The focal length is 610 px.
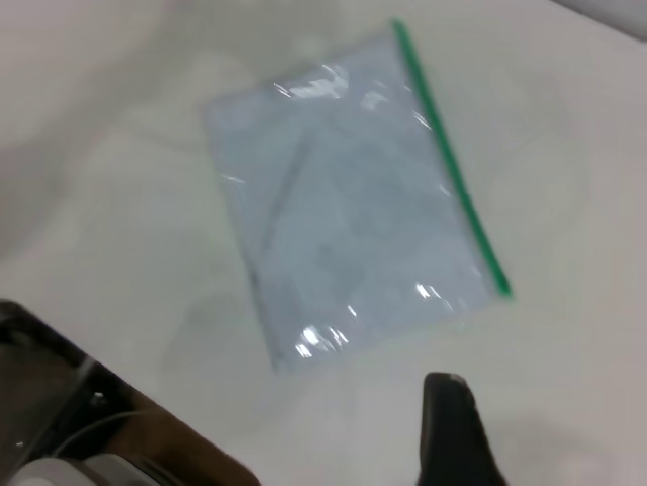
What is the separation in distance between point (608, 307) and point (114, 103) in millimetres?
544

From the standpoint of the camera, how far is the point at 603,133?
592 millimetres

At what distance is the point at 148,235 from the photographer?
2.100 feet

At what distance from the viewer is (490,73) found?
62.3cm

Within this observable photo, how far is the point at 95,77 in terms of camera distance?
697mm

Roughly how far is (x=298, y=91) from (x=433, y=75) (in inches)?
5.49

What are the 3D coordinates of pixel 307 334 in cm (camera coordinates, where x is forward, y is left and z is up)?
(59.2, 1.0, -8.3)

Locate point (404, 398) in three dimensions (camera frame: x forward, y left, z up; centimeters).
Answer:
(56.7, -8.0, -13.8)

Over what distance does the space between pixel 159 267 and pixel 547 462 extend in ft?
1.335

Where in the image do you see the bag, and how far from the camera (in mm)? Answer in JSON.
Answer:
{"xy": [345, 203], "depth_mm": 613}

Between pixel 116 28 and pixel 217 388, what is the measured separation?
42.3 cm

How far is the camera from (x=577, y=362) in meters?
0.549

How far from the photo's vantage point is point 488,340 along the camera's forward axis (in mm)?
565

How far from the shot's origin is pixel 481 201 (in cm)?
59.3

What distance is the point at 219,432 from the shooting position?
58.4 cm
